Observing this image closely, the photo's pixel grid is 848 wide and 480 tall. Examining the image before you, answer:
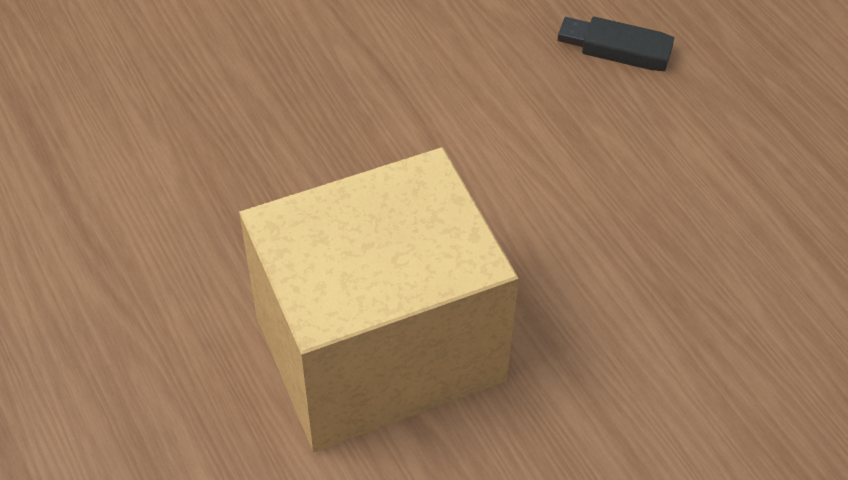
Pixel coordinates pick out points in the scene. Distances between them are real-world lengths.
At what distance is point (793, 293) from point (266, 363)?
0.663 ft

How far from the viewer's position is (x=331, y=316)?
412 mm

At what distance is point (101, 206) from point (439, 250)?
16.4 centimetres

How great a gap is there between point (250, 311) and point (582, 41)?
0.194 metres

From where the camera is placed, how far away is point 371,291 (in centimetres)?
41.8

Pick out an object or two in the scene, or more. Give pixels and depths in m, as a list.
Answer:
- USB stick (618, 42): 0.567 m

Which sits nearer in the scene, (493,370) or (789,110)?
(493,370)

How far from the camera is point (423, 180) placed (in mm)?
446

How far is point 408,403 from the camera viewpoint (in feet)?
1.497

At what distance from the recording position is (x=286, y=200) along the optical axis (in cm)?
44.0

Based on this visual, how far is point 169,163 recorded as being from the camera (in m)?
0.535

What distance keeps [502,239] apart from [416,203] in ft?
0.269

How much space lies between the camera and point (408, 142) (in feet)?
1.783

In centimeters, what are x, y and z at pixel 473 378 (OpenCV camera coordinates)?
(1.8, 4.9, 46.2)

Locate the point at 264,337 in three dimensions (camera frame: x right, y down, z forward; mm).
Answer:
(-59, 36, 485)

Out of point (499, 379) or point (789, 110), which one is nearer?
point (499, 379)

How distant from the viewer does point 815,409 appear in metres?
0.469
